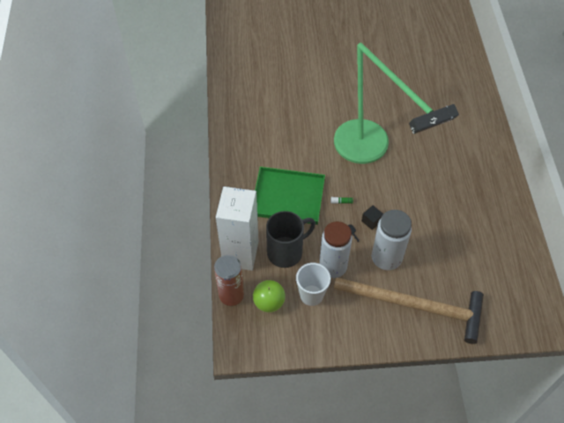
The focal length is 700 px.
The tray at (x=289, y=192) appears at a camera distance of 1.64 meters.
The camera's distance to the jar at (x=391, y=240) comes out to 1.42 meters.
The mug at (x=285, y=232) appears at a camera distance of 1.55 meters.
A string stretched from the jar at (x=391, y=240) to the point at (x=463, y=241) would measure 0.24 meters.
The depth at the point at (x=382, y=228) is 1.42 meters.
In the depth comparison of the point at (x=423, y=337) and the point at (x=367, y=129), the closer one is the point at (x=423, y=337).
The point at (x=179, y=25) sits 3.24 meters from the camera.
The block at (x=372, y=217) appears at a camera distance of 1.56 meters.
